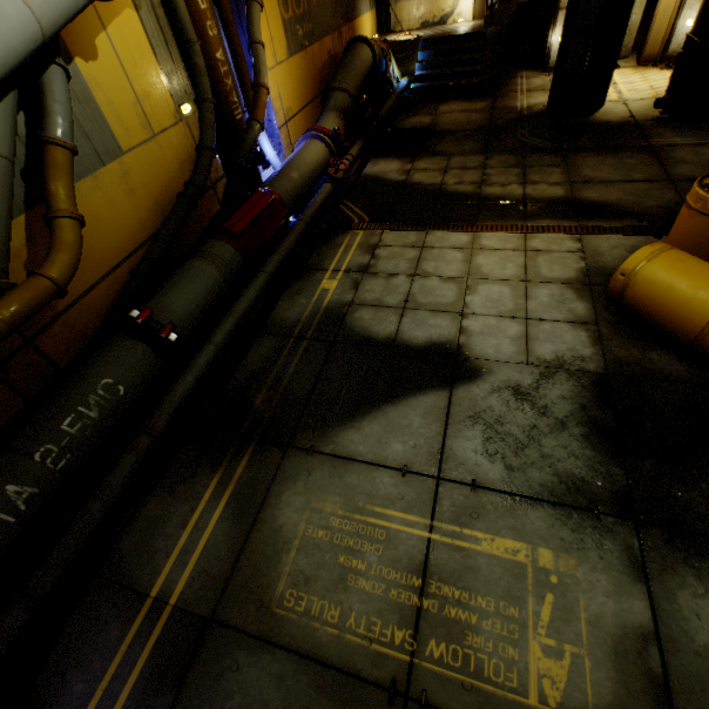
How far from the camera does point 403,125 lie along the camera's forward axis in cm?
1014

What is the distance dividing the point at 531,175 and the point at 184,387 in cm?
710

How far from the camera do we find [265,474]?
364 cm

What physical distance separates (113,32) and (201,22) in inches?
63.2

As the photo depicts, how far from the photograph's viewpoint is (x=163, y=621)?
292cm

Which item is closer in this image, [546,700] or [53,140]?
[546,700]

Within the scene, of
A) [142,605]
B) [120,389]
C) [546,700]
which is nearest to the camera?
[546,700]

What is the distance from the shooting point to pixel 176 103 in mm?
5591

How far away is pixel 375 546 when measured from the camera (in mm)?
3087

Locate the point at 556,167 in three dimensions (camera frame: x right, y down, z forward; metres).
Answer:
(3.88, -3.60, 7.20)

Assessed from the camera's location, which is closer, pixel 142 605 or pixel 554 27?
pixel 142 605

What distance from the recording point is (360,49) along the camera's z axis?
9.62 metres

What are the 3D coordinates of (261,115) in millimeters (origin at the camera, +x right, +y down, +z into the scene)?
(-1655, -4237, 6549)

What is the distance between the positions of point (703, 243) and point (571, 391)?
6.95 feet

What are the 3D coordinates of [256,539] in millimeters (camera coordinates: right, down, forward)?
(-843, 1585, 3245)

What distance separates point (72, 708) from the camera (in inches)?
104

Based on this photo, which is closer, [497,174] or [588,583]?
[588,583]

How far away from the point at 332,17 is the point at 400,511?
42.2 feet

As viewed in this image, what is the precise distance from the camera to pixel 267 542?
321cm

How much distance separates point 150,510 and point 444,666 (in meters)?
2.78

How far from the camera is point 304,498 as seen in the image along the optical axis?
3435 millimetres

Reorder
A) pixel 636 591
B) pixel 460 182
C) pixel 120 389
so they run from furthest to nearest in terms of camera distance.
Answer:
1. pixel 460 182
2. pixel 120 389
3. pixel 636 591

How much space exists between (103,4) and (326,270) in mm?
4149
